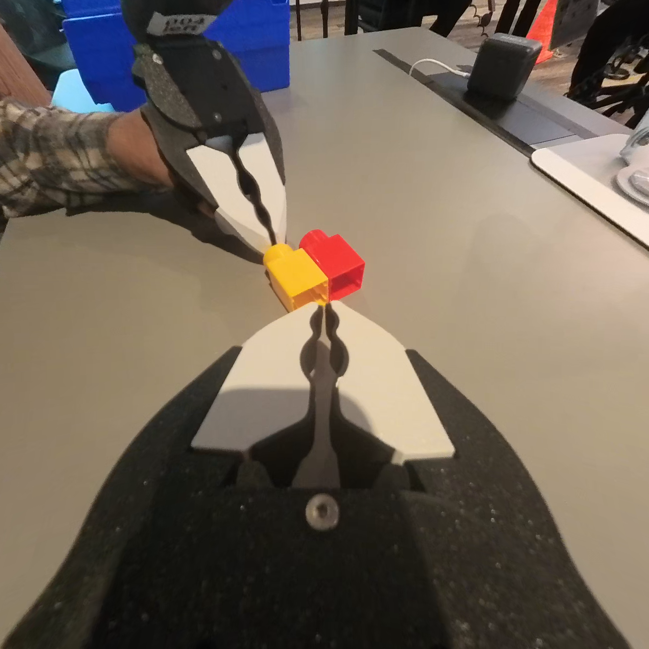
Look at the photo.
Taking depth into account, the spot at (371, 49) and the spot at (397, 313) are 64.6 cm apart.
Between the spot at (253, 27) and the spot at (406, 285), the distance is 43.2 cm.
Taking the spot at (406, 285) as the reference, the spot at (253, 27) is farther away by 14.1 cm.
